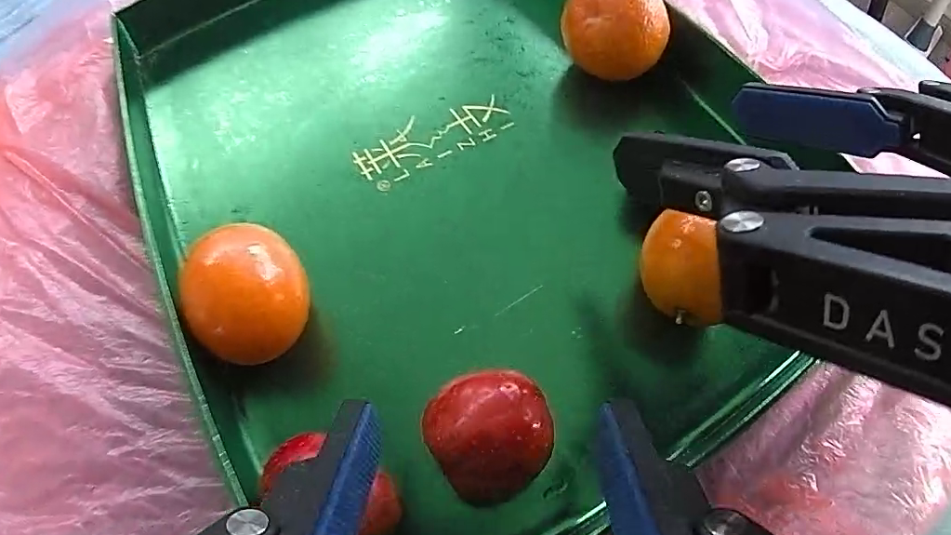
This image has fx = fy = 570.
Since the red fruit at pixel [491, 434] won't move, the orange at pixel [244, 287] must go to the right in the image to meet it.
In this shot, the vertical image direction of the orange at pixel [244, 287] with respect to the red fruit at pixel [491, 434] is up.
